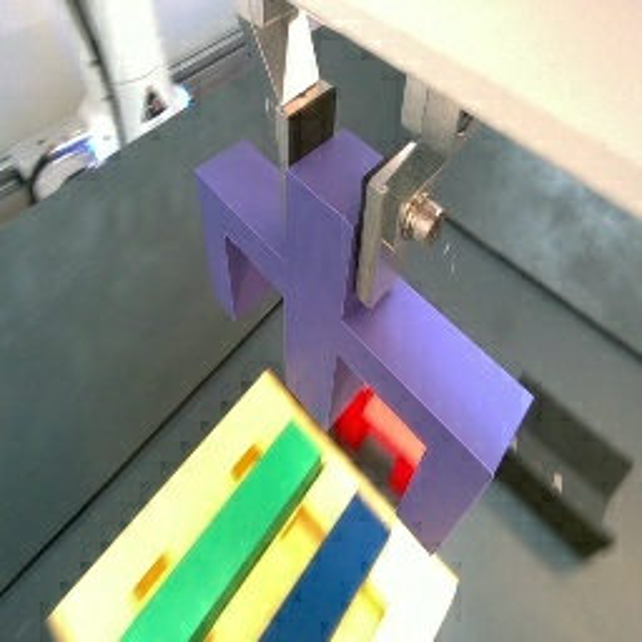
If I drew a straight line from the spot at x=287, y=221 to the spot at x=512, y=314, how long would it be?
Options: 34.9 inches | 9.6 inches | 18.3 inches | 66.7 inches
18.3 inches
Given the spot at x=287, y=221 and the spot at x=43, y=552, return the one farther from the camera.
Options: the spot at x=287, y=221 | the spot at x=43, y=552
the spot at x=43, y=552
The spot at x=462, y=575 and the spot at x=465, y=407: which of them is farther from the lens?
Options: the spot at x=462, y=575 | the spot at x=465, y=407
the spot at x=462, y=575
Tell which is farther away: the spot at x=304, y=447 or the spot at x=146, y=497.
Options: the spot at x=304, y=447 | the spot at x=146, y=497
the spot at x=146, y=497
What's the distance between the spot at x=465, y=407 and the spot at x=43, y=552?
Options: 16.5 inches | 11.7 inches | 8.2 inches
16.5 inches
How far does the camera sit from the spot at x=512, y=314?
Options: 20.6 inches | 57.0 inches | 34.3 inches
20.6 inches
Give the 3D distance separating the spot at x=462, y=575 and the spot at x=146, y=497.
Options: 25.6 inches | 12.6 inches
12.6 inches
